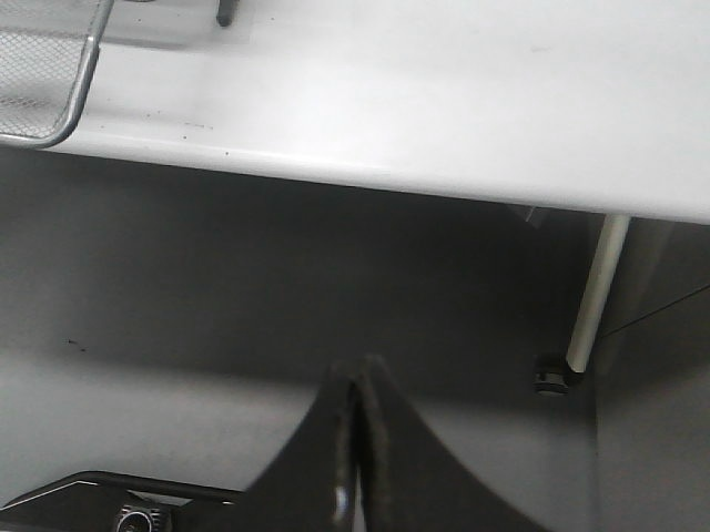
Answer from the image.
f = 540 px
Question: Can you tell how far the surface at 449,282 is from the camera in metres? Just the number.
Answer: 1.106

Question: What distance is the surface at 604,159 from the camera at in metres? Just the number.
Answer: 0.391

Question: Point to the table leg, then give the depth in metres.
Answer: 598,290, 0.834 metres

